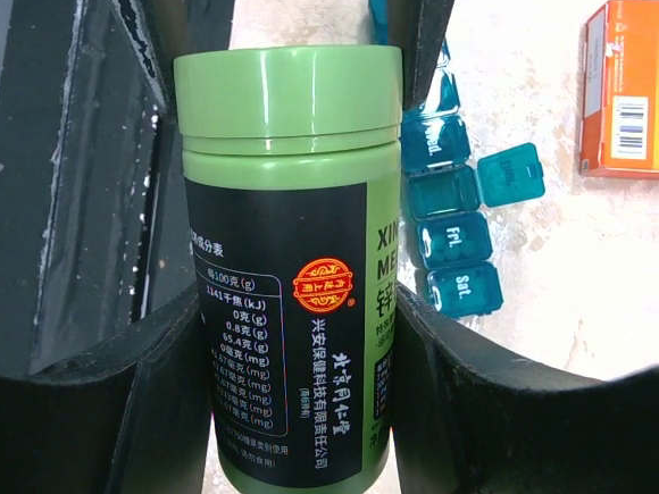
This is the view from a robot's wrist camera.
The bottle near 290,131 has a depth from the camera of 8 centimetres.
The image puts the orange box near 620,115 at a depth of 25 centimetres.
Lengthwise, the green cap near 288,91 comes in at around 4 centimetres.
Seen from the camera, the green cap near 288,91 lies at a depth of 8 centimetres.
